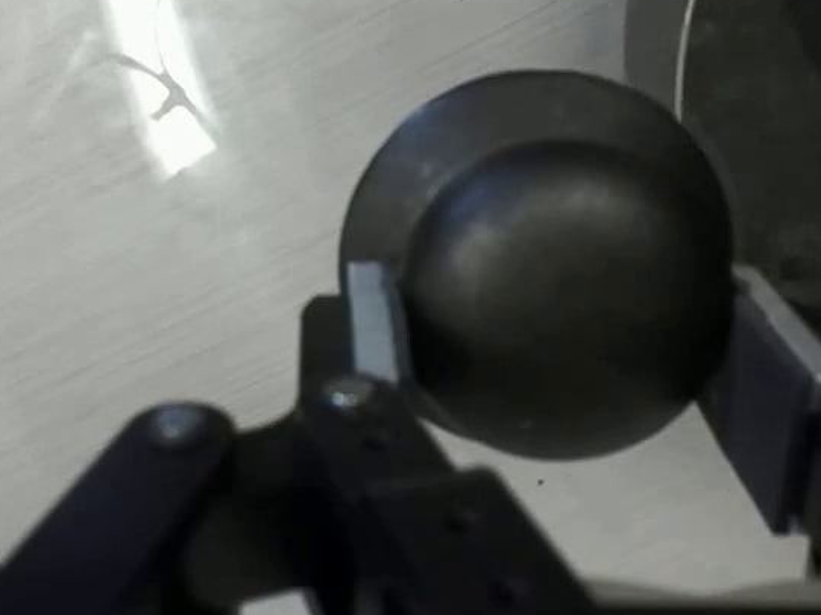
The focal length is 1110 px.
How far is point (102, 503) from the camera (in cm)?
10.6
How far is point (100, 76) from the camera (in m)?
0.402
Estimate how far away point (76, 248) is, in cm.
42.4
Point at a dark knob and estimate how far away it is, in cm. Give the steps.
Position in the image: (541, 204)
Edge pixels: (461, 87), (643, 437)
Size in pixels = √((643 - 461)² + (437 - 87)²) = 394 px
Actual size ≈ 5.7 cm
Distance = focal length · actual size / size in pixels = 1110 · 5.7 / 394 = 16.1 cm
